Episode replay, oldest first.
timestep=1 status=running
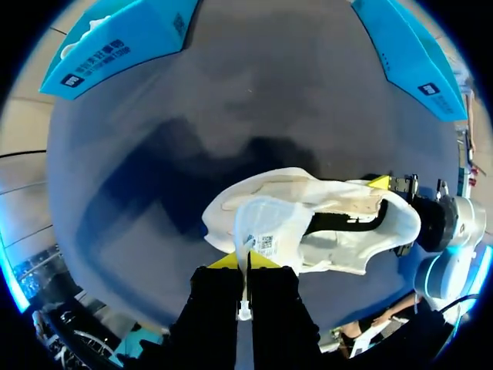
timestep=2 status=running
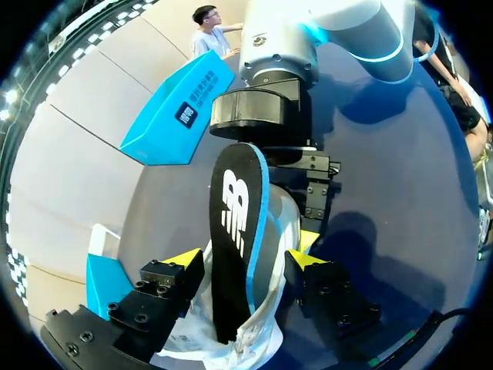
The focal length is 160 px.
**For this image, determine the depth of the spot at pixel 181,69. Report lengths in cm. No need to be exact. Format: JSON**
{"value_cm": 48}

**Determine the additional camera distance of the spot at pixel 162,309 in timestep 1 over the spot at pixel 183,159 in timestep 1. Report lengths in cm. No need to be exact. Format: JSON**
{"value_cm": 5}

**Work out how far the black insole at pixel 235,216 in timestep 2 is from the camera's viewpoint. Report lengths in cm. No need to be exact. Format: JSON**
{"value_cm": 11}

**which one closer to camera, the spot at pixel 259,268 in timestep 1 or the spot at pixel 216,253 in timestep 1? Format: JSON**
{"value": "spot at pixel 259,268 in timestep 1"}

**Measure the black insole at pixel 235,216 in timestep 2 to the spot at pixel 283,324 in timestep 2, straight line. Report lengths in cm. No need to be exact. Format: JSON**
{"value_cm": 18}

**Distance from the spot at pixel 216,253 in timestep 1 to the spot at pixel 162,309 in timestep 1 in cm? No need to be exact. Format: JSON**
{"value_cm": 24}

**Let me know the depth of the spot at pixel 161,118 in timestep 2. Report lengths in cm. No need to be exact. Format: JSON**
{"value_cm": 31}

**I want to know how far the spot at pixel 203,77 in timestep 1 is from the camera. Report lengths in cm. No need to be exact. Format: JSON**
{"value_cm": 20}

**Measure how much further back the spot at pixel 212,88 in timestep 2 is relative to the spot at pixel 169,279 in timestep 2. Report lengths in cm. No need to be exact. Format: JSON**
{"value_cm": 34}

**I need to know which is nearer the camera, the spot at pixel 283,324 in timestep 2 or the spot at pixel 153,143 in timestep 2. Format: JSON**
{"value": "spot at pixel 283,324 in timestep 2"}

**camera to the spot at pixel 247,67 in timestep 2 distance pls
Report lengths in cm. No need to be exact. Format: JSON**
{"value_cm": 14}

